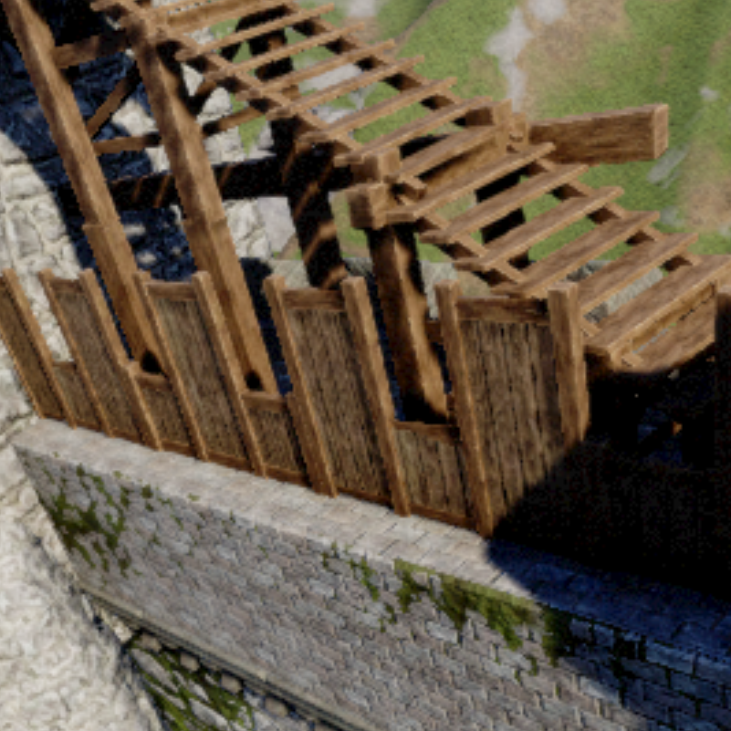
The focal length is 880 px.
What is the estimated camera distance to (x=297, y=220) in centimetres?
1063

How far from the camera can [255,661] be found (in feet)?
33.2

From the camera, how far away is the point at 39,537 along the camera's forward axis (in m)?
12.4

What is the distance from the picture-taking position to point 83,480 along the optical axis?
11089mm

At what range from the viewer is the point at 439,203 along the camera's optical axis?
7.52 metres

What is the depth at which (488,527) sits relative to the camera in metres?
7.28

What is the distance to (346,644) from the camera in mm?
8503

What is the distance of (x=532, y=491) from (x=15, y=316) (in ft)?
25.7

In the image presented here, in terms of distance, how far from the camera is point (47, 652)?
38.5 ft

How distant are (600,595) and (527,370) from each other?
1.75 m

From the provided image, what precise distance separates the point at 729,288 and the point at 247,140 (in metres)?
63.4

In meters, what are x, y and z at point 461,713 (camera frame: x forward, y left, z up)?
(7.66, -0.89, -3.24)

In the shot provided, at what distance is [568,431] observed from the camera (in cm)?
633

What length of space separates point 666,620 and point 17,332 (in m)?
9.24

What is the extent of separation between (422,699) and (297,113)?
17.5 ft

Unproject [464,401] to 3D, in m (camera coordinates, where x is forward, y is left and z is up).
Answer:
(6.89, -0.75, -0.34)

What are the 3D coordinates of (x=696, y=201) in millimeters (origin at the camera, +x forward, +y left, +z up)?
(56758, -19669, 8944)
